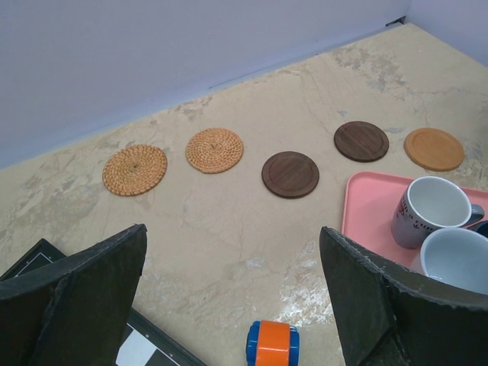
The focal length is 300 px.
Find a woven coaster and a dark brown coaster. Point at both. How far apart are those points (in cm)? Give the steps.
Woven coaster: pixel (134, 171), depth ≈ 49.1 cm
Dark brown coaster: pixel (290, 173), depth ≈ 47.0 cm
Difference in the image plane ≈ 25.6 cm
Depth difference = 49.1 − 47.0 = 2.1 cm
Straight-line distance = √(difference in the image plane² + depth difference²) = √(25.6² + 2.1²) = 25.7 cm
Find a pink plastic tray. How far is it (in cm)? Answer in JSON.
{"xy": [374, 194], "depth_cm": 44.7}
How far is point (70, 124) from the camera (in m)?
0.556
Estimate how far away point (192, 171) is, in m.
0.491
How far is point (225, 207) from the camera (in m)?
0.449
